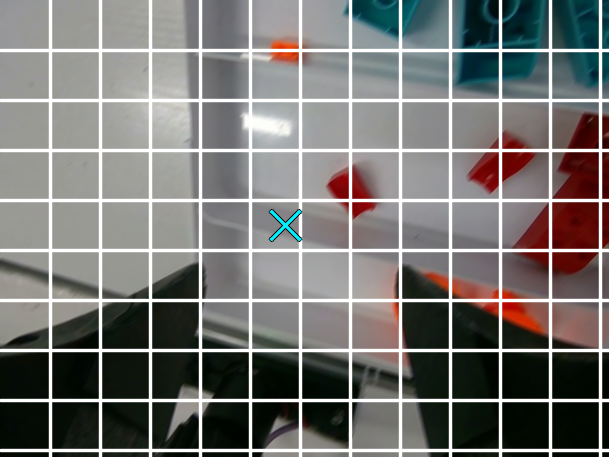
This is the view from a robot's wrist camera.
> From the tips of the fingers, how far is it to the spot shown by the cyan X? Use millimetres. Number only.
105
